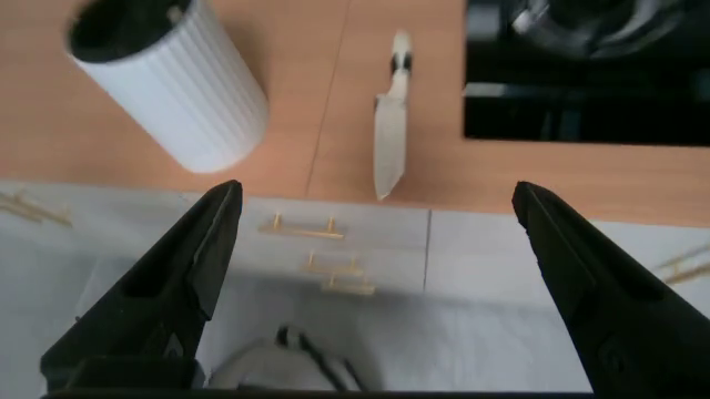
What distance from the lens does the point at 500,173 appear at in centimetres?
43.6

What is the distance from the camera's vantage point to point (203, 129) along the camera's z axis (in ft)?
1.409

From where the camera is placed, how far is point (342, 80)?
54.2 centimetres

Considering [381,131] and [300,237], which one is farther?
[300,237]

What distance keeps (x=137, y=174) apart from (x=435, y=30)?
1.629 feet

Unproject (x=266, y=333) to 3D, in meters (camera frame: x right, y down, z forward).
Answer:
(-0.277, 0.446, 1.213)

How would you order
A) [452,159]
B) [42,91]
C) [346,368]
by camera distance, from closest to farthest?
[452,159] → [42,91] → [346,368]

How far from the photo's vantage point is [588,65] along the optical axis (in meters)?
0.473

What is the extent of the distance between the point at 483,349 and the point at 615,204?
0.788 meters

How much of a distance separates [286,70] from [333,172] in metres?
0.207

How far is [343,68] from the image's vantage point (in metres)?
0.551

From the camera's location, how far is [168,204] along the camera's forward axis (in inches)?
24.11

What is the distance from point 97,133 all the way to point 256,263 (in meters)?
0.532

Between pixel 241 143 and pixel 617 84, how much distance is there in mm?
492

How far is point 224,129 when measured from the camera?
0.451 metres

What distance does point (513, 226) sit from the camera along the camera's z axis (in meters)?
0.475

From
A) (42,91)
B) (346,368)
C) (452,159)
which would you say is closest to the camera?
(452,159)

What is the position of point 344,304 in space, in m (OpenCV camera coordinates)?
(-0.018, 0.340, 1.178)

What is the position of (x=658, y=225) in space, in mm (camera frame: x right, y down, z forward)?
(335, 28, 389)

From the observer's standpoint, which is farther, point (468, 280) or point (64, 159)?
point (468, 280)

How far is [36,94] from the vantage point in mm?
667

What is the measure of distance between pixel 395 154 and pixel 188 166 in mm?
280
